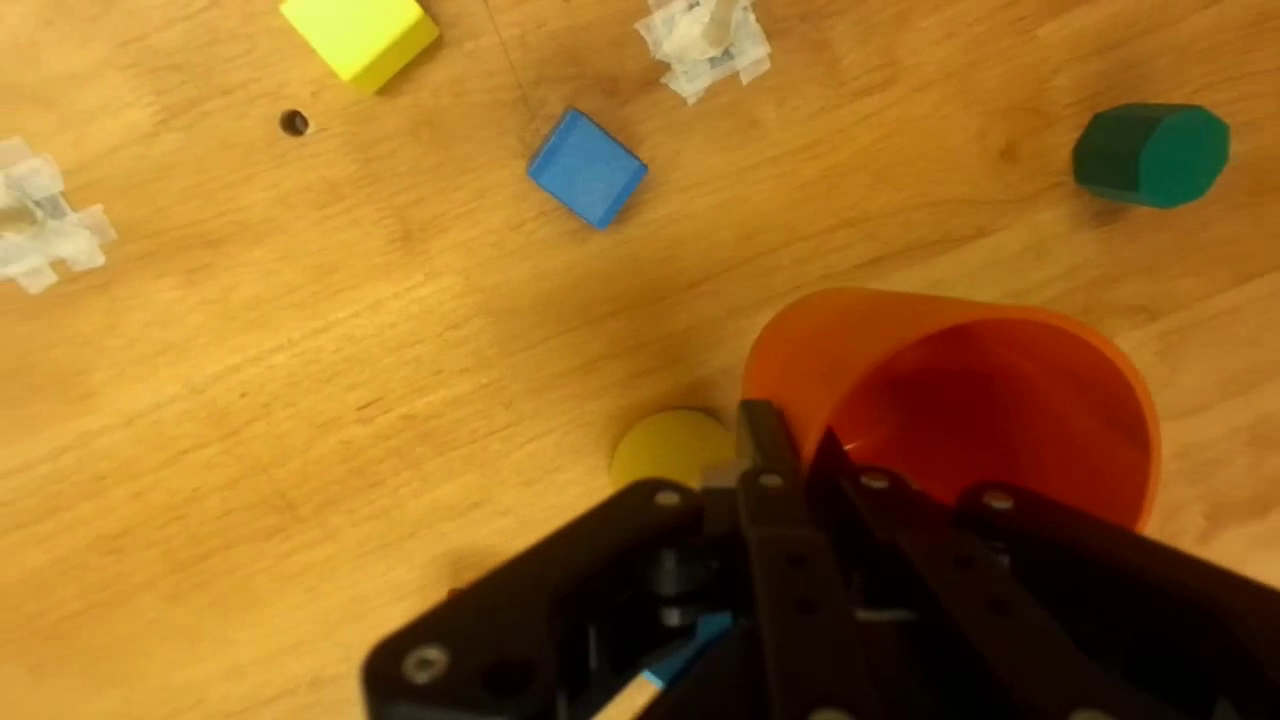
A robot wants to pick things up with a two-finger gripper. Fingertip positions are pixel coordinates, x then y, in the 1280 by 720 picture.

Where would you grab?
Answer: [[519, 117], [640, 207]]

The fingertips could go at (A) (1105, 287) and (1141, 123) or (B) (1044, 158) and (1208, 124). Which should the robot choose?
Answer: B

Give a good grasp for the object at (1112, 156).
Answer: [[1103, 223], [1151, 76]]

